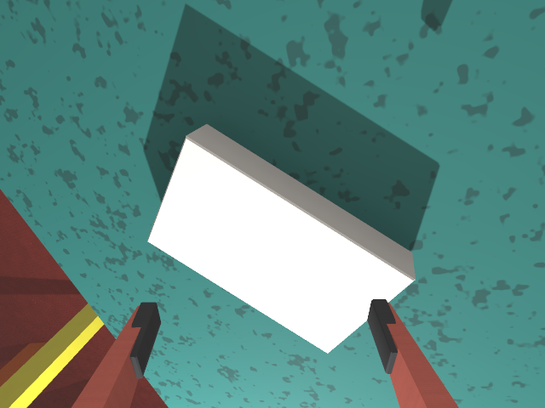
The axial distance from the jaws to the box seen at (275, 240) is 3.7 centimeters.
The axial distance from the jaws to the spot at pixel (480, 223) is 3.1 centimeters.
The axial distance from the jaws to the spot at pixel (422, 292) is 3.5 centimeters.
